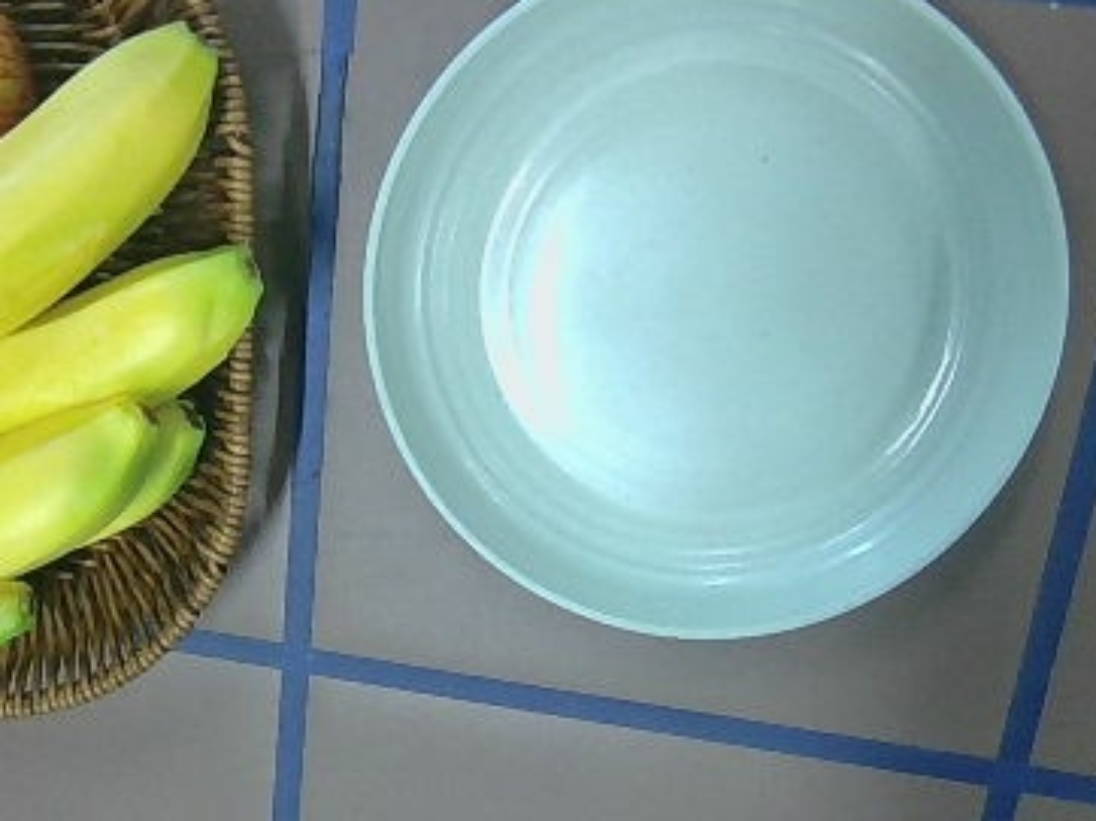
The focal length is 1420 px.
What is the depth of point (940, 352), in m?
0.406
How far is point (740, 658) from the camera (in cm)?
45.7
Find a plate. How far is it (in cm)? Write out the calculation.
Pixel: (716, 271)
Edge pixels: (364, 289), (1067, 289)
Span in the image = 1067 - 364 = 703 px
True span ≈ 19.6 cm
Depth = focal length × true span / span in the image = 1420 × 19.6 / 703 = 39.6 cm
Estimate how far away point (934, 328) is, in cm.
40.5
